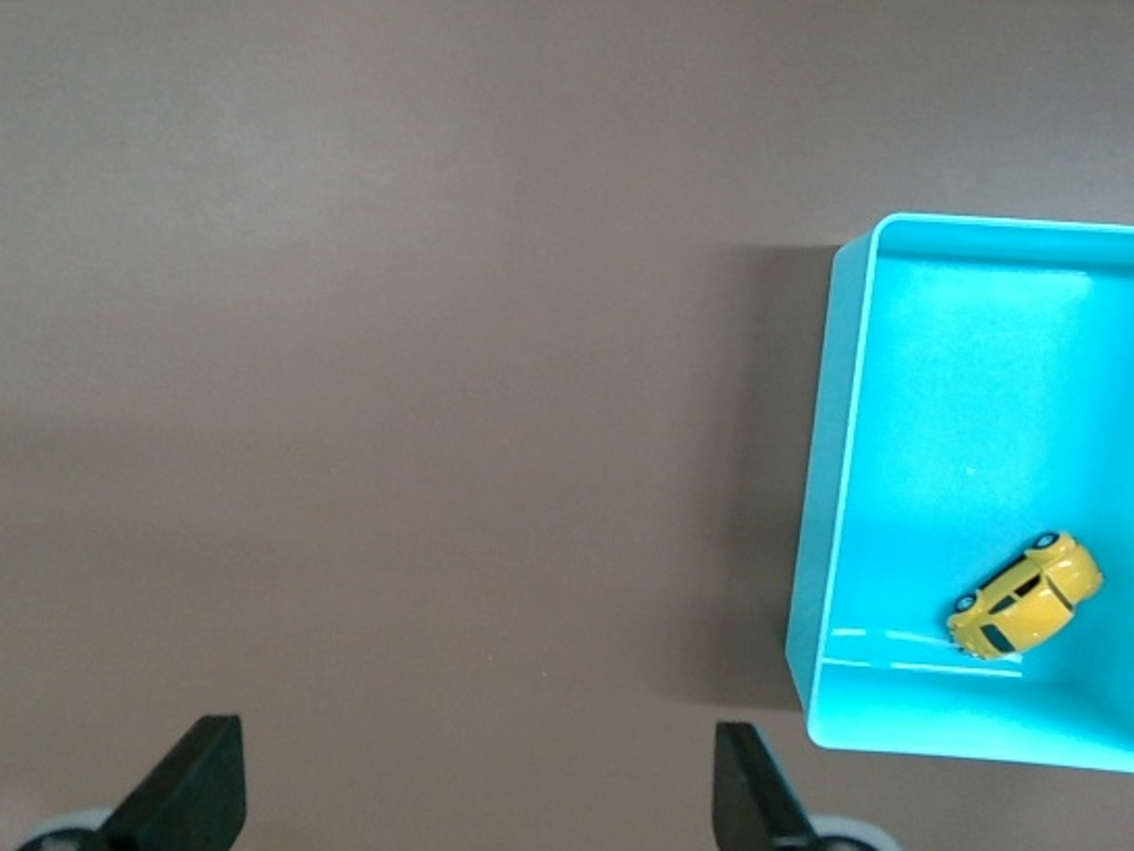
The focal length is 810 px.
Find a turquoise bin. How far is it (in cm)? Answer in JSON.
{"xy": [1006, 401], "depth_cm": 54.9}
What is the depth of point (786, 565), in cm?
57.7
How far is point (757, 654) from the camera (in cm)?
59.0
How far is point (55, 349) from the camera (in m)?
0.579
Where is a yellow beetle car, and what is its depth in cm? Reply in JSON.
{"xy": [1029, 598], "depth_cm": 53.3}
